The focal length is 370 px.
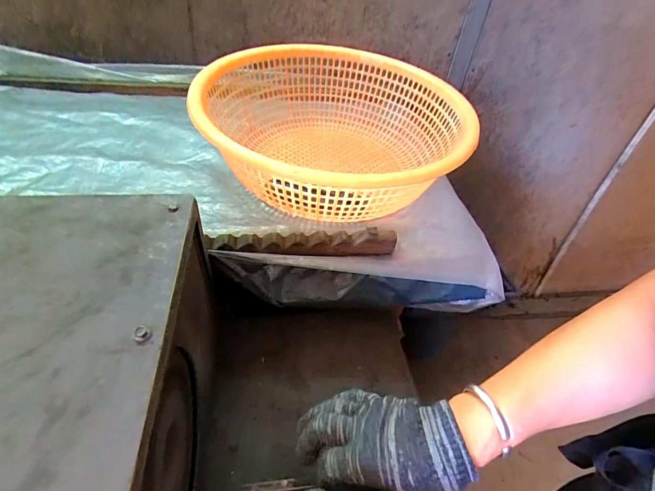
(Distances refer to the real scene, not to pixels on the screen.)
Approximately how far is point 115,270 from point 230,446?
0.24 m

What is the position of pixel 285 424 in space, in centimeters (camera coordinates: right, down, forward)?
(-5.0, 21.3, 43.6)

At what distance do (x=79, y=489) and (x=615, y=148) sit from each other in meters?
1.42

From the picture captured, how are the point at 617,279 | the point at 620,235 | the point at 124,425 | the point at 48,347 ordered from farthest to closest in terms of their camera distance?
the point at 617,279, the point at 620,235, the point at 48,347, the point at 124,425

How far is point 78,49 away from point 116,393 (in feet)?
2.65

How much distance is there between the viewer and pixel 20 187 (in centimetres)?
50.9

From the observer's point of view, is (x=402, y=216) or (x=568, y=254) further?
(x=568, y=254)

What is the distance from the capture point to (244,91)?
63.0 cm

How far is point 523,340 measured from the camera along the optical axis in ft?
4.94

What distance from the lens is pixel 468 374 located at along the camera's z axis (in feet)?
4.80

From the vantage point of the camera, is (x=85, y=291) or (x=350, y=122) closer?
(x=85, y=291)

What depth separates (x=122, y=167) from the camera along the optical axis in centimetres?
56.1

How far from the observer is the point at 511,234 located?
4.351 ft

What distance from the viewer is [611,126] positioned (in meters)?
1.05

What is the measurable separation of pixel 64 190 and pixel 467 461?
584 mm

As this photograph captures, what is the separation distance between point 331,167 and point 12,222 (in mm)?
433

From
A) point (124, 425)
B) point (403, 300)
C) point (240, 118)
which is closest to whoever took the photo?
point (124, 425)

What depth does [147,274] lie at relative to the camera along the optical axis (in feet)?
0.98

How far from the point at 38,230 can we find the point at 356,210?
331 mm

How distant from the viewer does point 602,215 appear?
1290mm

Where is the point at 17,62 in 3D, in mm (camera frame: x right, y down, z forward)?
(-609, -359, 720)

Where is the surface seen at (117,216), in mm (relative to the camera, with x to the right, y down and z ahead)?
(-200, -28, 348)

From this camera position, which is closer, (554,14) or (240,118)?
(240,118)
